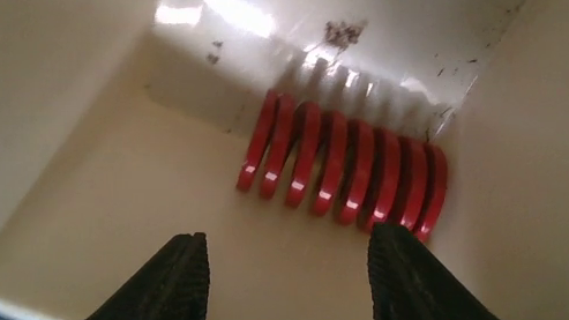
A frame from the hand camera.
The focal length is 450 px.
the spring max extent: 2.1 inches
width (the spring): 1.1 inches
the spring depth estimate: 4.6 inches
